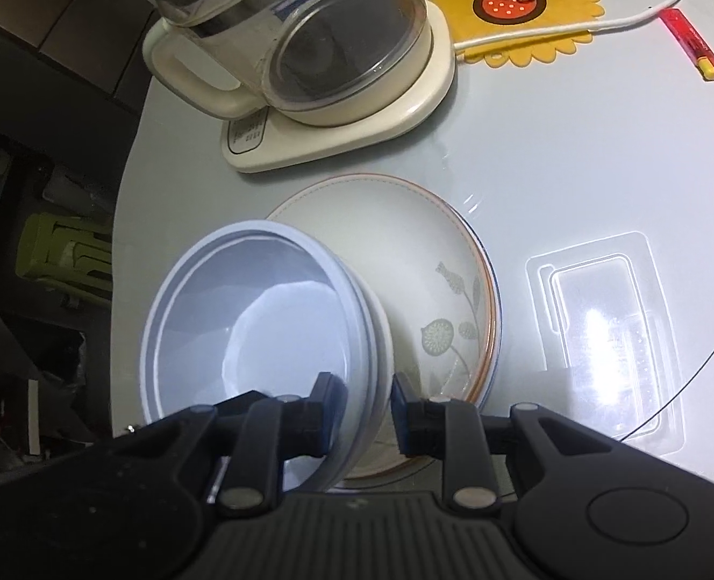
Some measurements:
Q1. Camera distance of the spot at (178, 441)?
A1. It's roughly 7.4 centimetres from the lens.

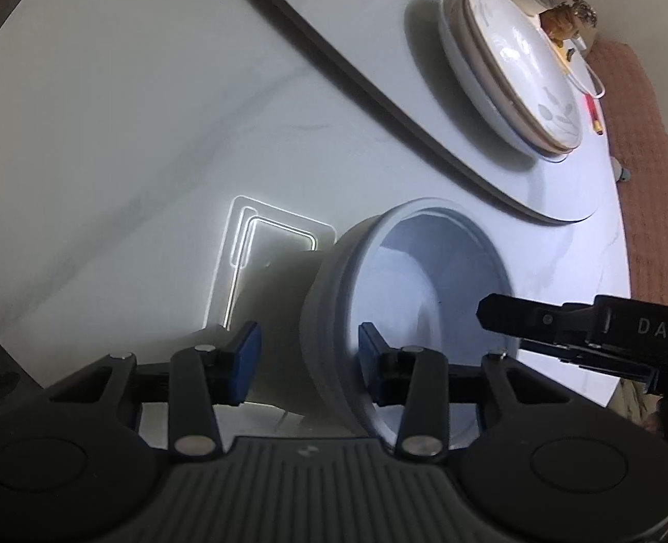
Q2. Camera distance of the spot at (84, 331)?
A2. It's roughly 15.3 centimetres from the lens.

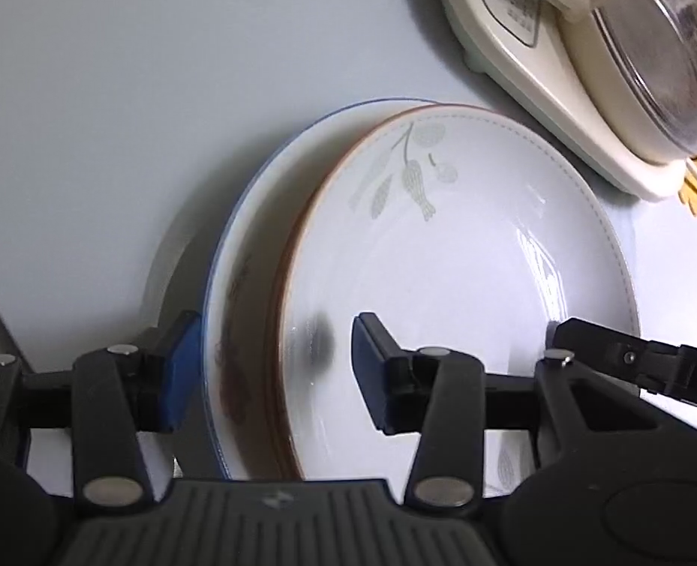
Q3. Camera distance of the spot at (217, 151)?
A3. It's roughly 21.2 centimetres from the lens.

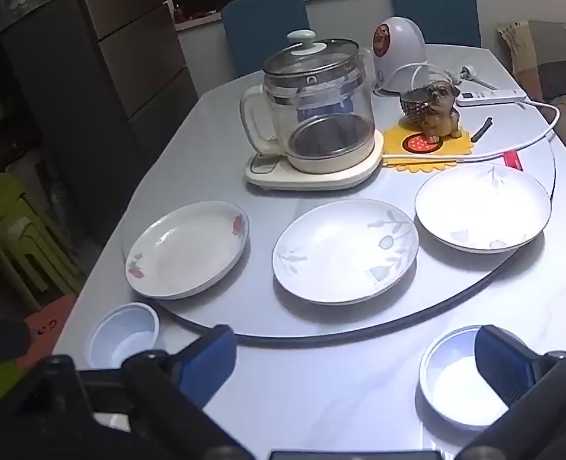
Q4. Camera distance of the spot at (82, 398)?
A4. It's roughly 7.5 centimetres from the lens.

